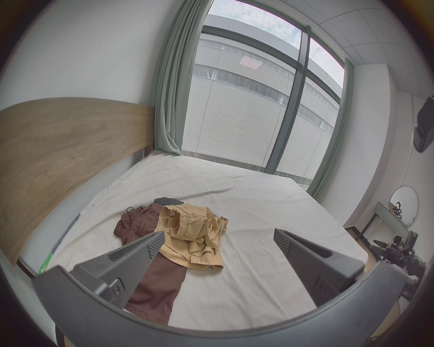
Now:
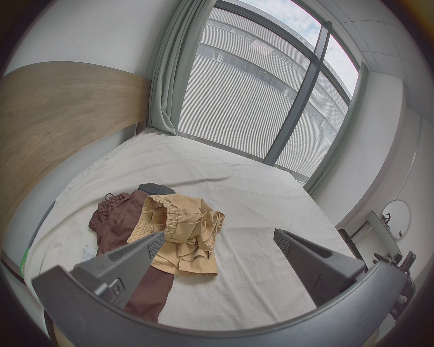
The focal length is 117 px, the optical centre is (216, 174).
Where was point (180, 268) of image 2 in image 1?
[192, 261]
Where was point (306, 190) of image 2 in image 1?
[310, 192]
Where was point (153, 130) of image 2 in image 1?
[160, 152]
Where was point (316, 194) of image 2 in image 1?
[321, 195]
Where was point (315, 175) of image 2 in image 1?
[317, 176]
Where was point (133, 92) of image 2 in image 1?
[140, 120]
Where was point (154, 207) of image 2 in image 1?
[169, 215]
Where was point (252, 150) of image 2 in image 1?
[254, 160]
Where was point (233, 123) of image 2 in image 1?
[232, 138]
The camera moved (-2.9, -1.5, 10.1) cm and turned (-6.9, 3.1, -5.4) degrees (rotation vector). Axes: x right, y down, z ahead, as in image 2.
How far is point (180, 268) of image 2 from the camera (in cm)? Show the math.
Match in image 1: (192, 261)
Lens distortion: too large to triangulate
Estimated depth ≈ 25.6 cm
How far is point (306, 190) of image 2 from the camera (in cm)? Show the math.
Match in image 1: (310, 192)
Lens distortion: too large to triangulate
Estimated depth ≈ 174.5 cm
